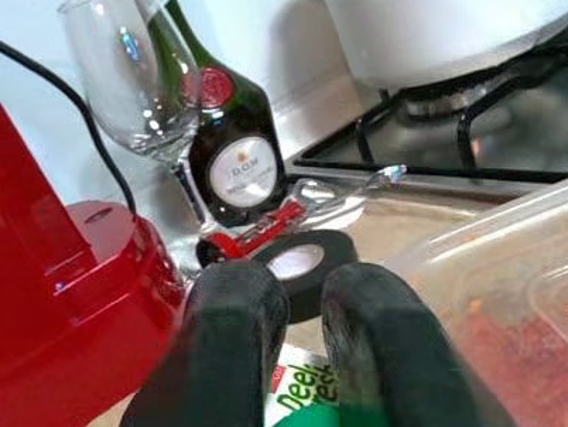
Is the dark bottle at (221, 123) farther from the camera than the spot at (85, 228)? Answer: yes
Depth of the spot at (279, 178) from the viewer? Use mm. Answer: 469 mm
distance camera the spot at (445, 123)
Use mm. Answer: 464 mm
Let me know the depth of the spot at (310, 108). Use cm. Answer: 60.9 cm
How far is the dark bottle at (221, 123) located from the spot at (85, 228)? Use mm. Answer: 127 mm
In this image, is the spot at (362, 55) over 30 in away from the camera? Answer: no
